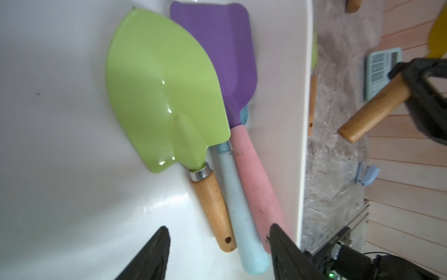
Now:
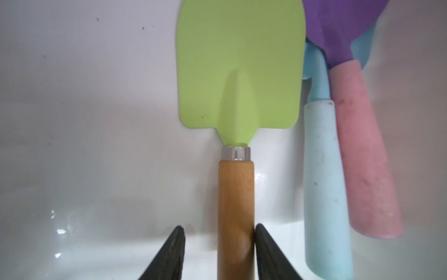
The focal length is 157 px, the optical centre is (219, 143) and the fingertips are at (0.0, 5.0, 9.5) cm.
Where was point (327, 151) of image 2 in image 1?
[235, 188]
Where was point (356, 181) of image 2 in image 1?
[256, 211]
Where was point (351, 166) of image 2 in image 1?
[251, 200]
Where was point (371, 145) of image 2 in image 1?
[259, 184]
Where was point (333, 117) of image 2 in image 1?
[234, 165]
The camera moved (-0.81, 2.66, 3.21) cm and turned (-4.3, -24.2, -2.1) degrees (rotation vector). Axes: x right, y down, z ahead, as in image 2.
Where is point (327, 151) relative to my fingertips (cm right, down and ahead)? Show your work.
Same point in image 1: (235, 188)
Lens distortion: small
Without the rotation = (235, 188) rotated by (4.3, 24.2, 2.1) degrees = (307, 183)
Shift in y = 183 - 151 = 32 px
Pixels from centre = 183 - 143 = 40 px
Depth = (focal length * move down - pixels from centre * move ahead) / shift = (157 * 2.66 - 40 * 3.21) / 32 = (417.62 - 128.4) / 32 = 289.22 / 32 = 9.0 cm
Right of the camera = (x - centre x) * depth / focal length = (327 - 219) * 9.0 / 157 = 6.2 cm
Down from the camera = (y - centre y) * depth / focal length = (151 - 143) * 9.0 / 157 = 0.5 cm
From the fingertips = (right, down, depth) - fingertips = (6.2, 0.5, 9.0) - (0.0, 5.0, 9.5) = (6.2, -4.5, -0.5) cm
Between the fingers? no
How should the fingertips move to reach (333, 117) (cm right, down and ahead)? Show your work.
Same point in image 1: (234, 165)
Lens distortion: small, but non-square pixels can throw off triangulation
Estimated depth: about 9.6 cm
Right of the camera = (x - centre x) * depth / focal length = (333 - 219) * 9.6 / 157 = 7.0 cm
Down from the camera = (y - centre y) * depth / focal length = (117 - 143) * 9.6 / 157 = -1.6 cm
From the fingertips = (right, down, depth) - fingertips = (7.0, -1.6, 9.6) - (0.0, 5.0, 9.5) = (7.0, -6.6, 0.1) cm
Between the fingers? no
